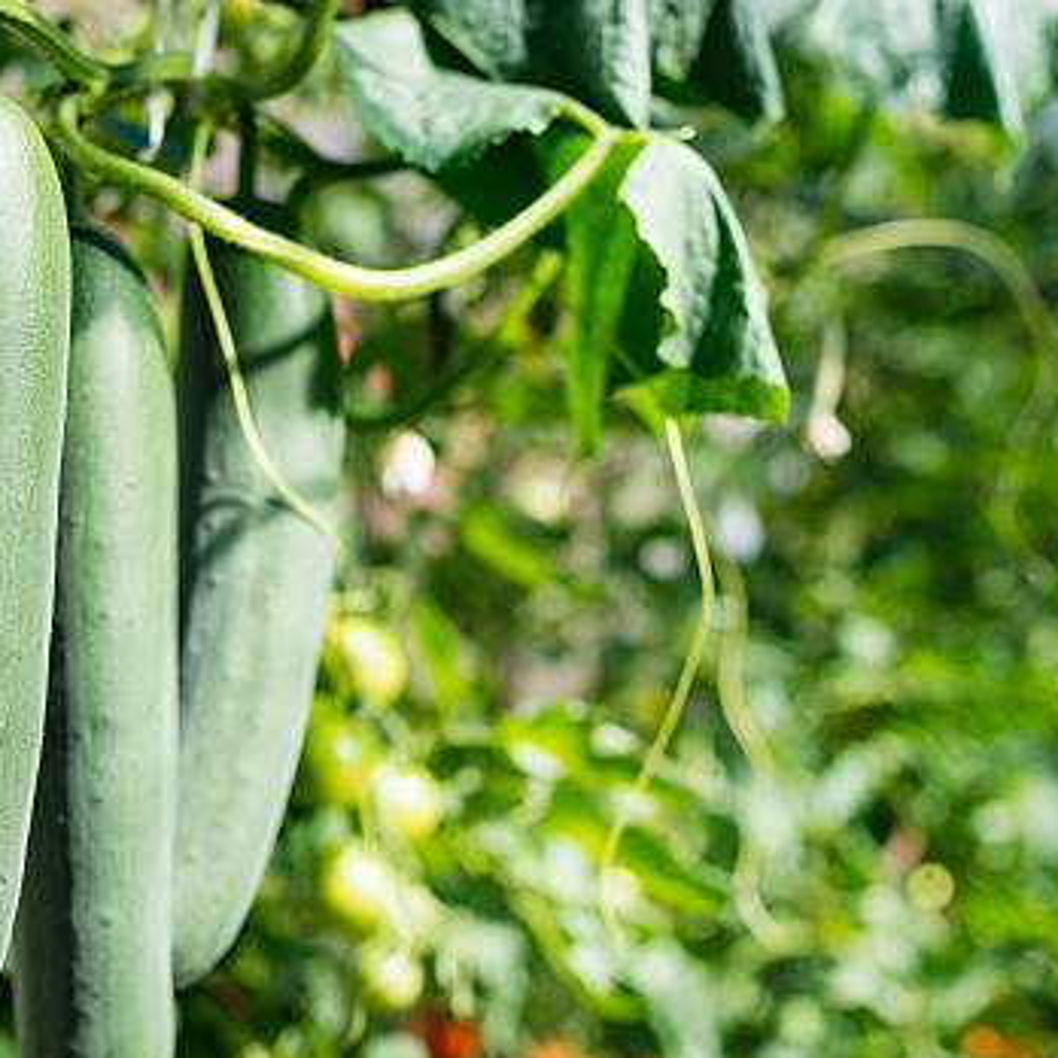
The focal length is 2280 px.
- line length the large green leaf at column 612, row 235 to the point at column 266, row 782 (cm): 17.9
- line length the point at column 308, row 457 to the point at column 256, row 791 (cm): 9.5
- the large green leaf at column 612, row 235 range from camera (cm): 62.9
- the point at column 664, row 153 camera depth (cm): 59.7
